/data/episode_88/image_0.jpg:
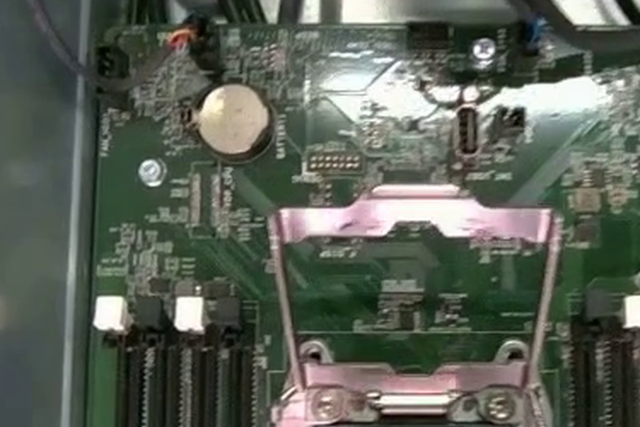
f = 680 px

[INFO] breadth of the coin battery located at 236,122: 2.2 centimetres.
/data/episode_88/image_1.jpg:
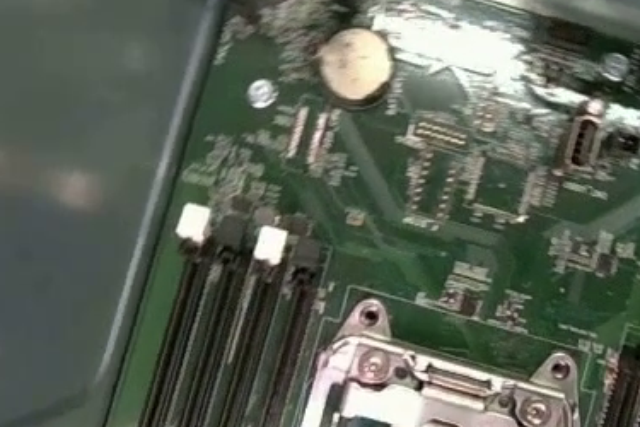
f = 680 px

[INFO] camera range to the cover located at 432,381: 18.5 centimetres.
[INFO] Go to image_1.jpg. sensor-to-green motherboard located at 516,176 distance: 19.3 centimetres.
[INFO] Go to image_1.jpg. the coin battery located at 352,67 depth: 18.6 centimetres.
